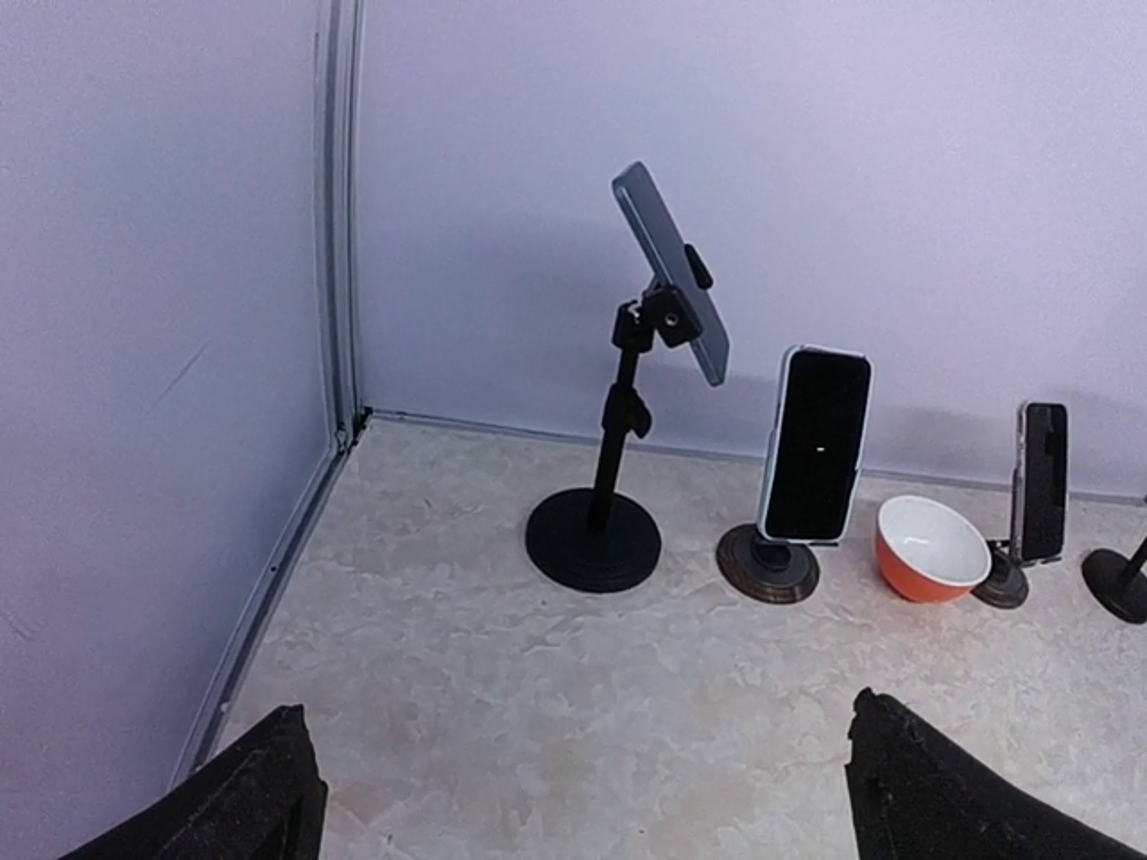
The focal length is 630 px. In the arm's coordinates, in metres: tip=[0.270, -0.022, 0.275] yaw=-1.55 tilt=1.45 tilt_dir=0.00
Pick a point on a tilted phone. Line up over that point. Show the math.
Tilted phone: at (672, 273)
Going straight down, the gripper lands: below the picture
Error right in the picture ≈ 0.063 m
Error up in the picture ≈ 0.311 m
Picture right, in the arm's axes = (cos(yaw), sin(yaw)) = (cos(-1.55), sin(-1.55)) = (0.021, -1.000)
Picture up, in the arm's axes = (-sin(yaw), cos(yaw)) = (1.000, 0.021)
Move = error right · picture right + error up · picture up = 0.063 · (0.021, -1.000) + 0.311 · (1.000, 0.021) = (0.312, -0.056) m
Target = tip + move = (0.270, -0.022) + (0.312, -0.056) = (0.582, -0.078) m
Length of the move = √(0.312² + (-0.056)²) = 0.317 m
Lined up to begin with (within 0.02 m)? 0.317 ≥ 0.02, so no
